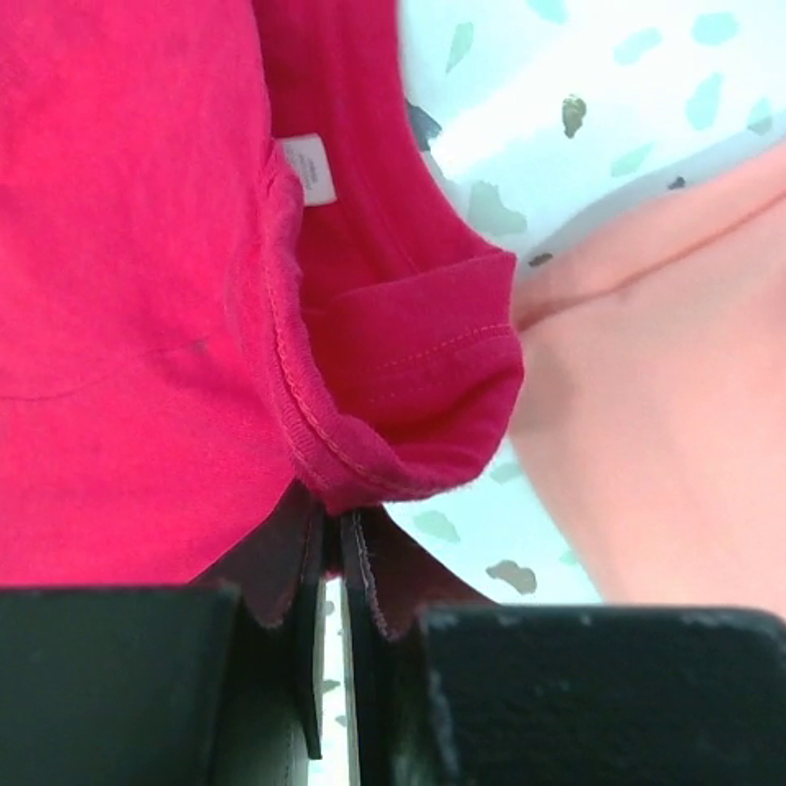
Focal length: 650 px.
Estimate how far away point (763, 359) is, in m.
0.176
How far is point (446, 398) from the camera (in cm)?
17.2
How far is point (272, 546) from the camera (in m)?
0.095
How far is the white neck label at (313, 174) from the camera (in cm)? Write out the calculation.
Real span: about 2.3 cm
Edges: (299, 137), (325, 204)
Span in the image = sqrt((325 - 299)^2 + (204 - 137)^2) = 72 px
Depth = focal length * real span / span in the image = 650 * 2.3 / 72 = 20.8 cm
